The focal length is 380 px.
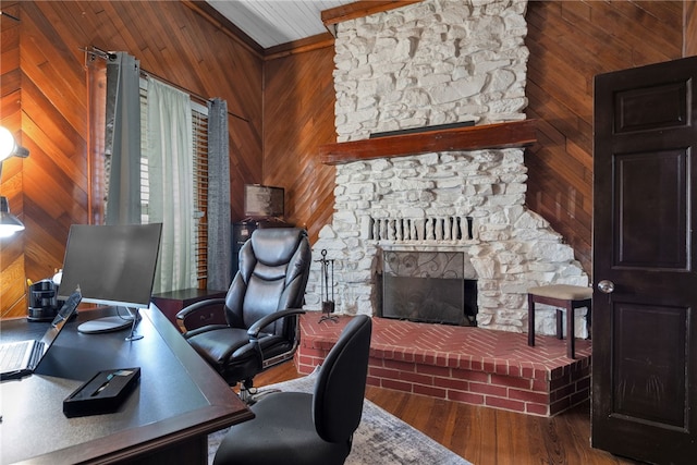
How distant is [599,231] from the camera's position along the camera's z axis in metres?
2.09

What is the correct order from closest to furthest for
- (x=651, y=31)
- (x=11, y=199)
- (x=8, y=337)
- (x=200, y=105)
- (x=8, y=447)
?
1. (x=8, y=447)
2. (x=8, y=337)
3. (x=11, y=199)
4. (x=651, y=31)
5. (x=200, y=105)

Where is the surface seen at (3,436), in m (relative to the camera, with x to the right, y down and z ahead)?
(-0.73, 0.43, 0.81)

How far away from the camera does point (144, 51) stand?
10.6 feet

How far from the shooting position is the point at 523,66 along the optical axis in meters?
3.36

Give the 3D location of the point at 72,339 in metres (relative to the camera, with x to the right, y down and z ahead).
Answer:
(-1.09, 0.42, 1.50)

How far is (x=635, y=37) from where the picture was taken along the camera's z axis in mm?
3160

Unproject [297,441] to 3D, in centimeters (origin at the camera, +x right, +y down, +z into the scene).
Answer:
(-16, 66, 120)

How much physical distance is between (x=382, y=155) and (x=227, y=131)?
167 centimetres

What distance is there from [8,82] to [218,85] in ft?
6.69

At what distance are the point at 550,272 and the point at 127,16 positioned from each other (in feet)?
13.5

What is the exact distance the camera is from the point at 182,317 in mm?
2295

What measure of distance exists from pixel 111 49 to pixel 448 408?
3663mm

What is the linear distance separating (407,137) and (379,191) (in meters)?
0.60

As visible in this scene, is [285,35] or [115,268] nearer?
[115,268]

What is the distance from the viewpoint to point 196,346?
80.9 inches

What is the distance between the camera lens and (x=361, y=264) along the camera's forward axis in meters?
3.96

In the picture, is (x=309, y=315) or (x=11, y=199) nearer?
(x=11, y=199)

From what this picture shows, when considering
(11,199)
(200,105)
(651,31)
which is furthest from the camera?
(200,105)

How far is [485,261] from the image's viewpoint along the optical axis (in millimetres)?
3438

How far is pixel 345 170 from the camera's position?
4.04 meters

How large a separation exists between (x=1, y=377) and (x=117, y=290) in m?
0.53

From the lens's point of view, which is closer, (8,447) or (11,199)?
(8,447)
